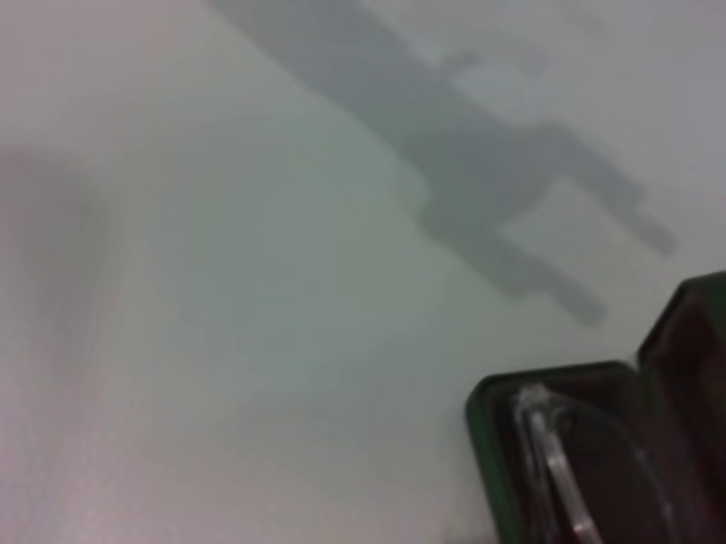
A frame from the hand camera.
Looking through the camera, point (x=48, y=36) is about 31 cm away.
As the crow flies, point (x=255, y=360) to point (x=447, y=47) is 21 cm.
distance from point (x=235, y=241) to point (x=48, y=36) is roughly 14 cm
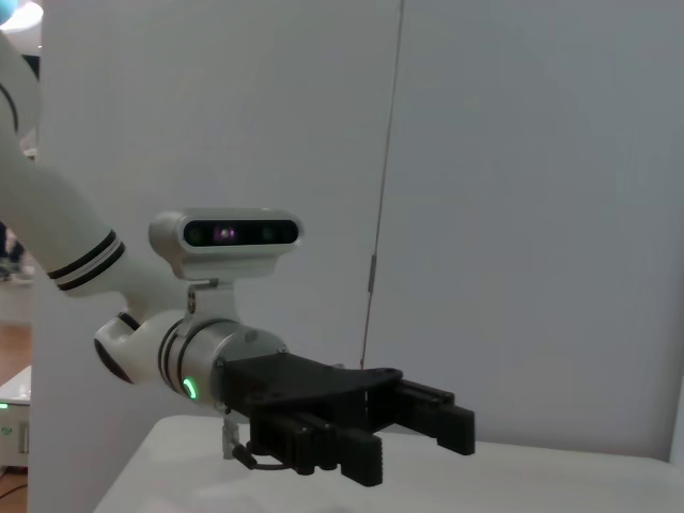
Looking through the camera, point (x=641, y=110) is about 72 cm away.
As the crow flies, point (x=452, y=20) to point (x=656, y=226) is 33 cm.
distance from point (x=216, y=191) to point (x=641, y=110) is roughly 48 cm
